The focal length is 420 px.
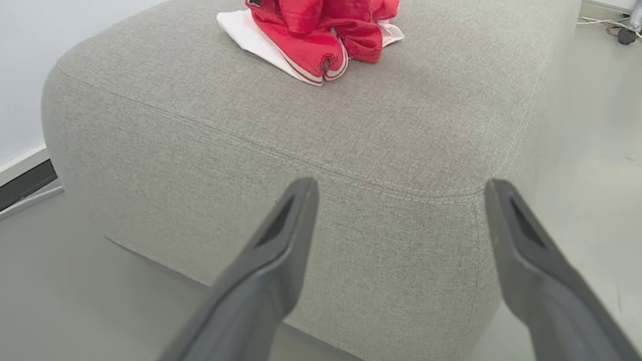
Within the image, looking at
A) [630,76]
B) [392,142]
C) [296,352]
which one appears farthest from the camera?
[630,76]

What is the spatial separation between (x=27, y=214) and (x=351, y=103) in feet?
2.06

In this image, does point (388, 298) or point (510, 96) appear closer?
point (388, 298)

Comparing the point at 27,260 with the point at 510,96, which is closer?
the point at 510,96

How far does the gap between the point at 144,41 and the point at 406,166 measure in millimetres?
323

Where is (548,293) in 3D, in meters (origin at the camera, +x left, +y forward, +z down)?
(-0.042, 0.073, 0.021)

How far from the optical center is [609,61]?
1223 mm

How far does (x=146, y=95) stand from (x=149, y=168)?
7.0cm

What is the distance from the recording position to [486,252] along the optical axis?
0.33m

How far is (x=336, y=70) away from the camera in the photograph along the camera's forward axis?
0.39 m

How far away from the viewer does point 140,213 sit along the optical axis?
1.577 feet

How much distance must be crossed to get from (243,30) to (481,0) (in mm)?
347

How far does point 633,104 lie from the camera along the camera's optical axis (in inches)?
40.56

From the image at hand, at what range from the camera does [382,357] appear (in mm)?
417

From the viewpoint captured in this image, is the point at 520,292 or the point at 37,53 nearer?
the point at 520,292

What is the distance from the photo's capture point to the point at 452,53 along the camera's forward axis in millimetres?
441

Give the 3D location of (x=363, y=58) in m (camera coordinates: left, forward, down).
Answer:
(-0.043, 0.416, -0.123)

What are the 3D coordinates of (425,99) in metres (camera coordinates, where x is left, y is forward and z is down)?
(-0.098, 0.382, -0.076)

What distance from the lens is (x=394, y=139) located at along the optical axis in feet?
1.16

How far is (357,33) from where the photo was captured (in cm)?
41.5

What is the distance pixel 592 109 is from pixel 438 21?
0.77 m

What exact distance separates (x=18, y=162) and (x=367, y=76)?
62.8 cm

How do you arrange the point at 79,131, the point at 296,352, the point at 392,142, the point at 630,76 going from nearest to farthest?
the point at 392,142 < the point at 79,131 < the point at 296,352 < the point at 630,76
